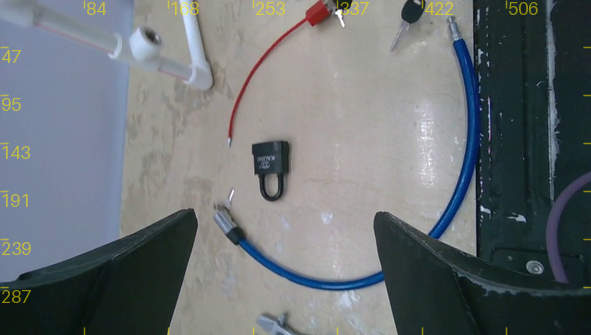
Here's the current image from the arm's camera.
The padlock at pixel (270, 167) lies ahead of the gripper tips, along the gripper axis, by 0.213 m.
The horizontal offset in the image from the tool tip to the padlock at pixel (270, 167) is 0.034 m left.
